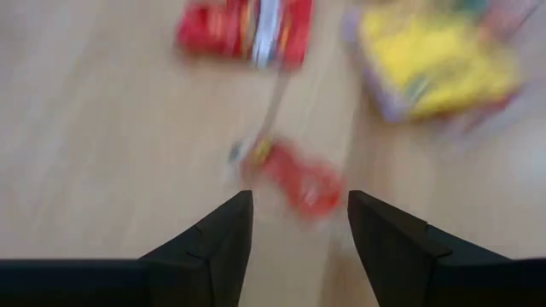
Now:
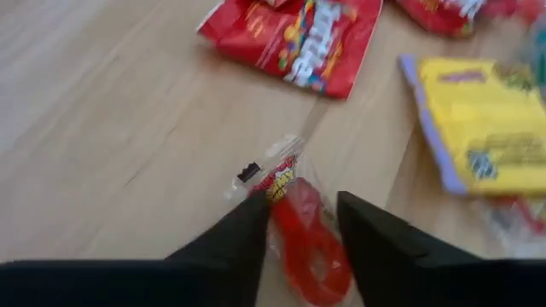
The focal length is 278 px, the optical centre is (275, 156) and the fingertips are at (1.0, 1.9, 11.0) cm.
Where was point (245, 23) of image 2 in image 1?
[207, 25]
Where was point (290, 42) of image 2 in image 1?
[245, 33]
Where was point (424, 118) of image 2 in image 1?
[367, 66]
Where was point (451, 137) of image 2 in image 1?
[391, 75]
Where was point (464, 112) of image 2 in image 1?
[398, 52]
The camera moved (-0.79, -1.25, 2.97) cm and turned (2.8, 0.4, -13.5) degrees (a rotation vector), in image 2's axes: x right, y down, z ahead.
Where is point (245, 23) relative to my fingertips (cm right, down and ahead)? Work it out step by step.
In image 1: (207, 25)
Lens distortion: small
Without the rotation = (207, 25) rotated by (-2.8, -0.4, 13.5) degrees = (237, 29)
Shift in x = 237 - 245 = -8 px, too small to triangulate
Depth by eye ≈ 12.5 cm
Right of the camera = (x - centre x) * depth / focal length = (245 - 275) * 12.5 / 278 = -1.3 cm
Down from the camera = (y - centre y) * depth / focal length = (23 - 156) * 12.5 / 278 = -6.0 cm
Offset = (right, down, depth) - fingertips = (-1.3, -6.0, 12.5) - (1.0, 1.9, 11.0) = (-2.3, -7.9, 1.5) cm
If I closed now, would that point be between the fingertips? no
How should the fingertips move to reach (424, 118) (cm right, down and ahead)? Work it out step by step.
In image 1: (367, 66)
Lens distortion: small
Without the rotation = (367, 66) rotated by (-2.8, -0.4, 13.5) degrees = (380, 104)
Shift in x = 380 - 424 = -44 px
Pixels from centre = 380 - 275 = 105 px
Depth = (focal length * move right - pixels from centre * move ahead) / shift = (278 * (-0.79) - 105 * 2.97) / (-44) = (-219.62 - 311.85) / (-44) = -531.47 / (-44) = 12.1 cm
Right of the camera = (x - centre x) * depth / focal length = (424 - 275) * 12.1 / 278 = 6.5 cm
Down from the camera = (y - centre y) * depth / focal length = (118 - 156) * 12.1 / 278 = -1.7 cm
Offset = (right, down, depth) - fingertips = (6.5, -1.7, 12.1) - (1.0, 1.9, 11.0) = (5.5, -3.6, 1.1) cm
If I closed now, would that point be between the fingertips? no
